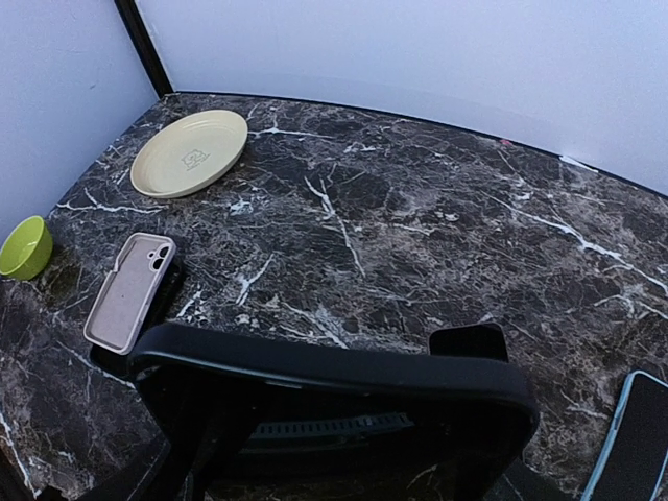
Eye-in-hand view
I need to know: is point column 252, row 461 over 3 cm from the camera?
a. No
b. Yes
b
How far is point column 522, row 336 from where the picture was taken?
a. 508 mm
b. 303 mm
b
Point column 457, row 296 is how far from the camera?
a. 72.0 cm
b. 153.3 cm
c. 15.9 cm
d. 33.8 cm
d
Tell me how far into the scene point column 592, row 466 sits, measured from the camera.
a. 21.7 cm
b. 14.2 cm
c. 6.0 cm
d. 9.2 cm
a
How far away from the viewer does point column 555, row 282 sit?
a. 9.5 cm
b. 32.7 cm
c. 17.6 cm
b
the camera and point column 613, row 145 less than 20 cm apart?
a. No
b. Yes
a
